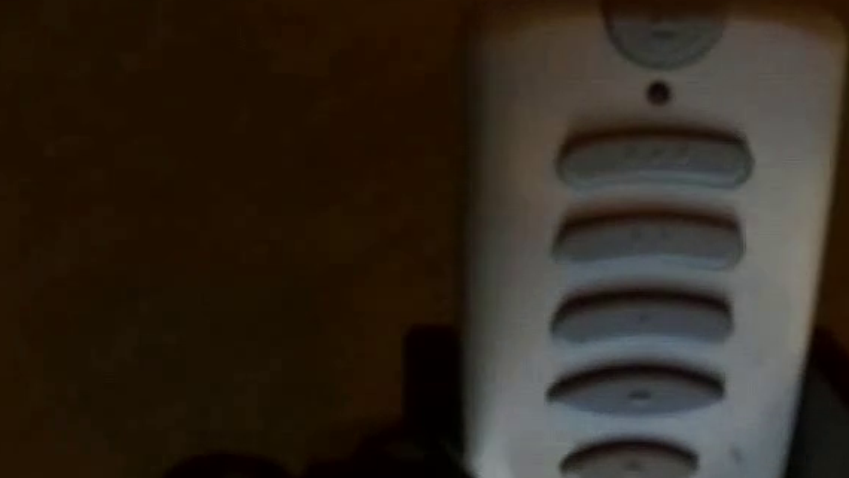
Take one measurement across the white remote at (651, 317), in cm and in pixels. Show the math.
Real size ≈ 4.4 cm
Opposite edges: (466, 310), (810, 323)
Apparent size = √((810 - 466)² + (323 - 310)²) = 344 px
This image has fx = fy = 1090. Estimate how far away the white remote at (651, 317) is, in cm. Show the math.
Depth = focal length · real size / apparent size = 1090 · 4.4 / 344 = 13.9 cm
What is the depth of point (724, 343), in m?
0.141
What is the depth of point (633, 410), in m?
0.145
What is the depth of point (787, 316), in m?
0.141
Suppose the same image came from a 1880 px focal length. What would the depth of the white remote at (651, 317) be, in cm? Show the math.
Depth = focal length · real size / apparent size = 1880 · 4.4 / 344 = 24.0 cm
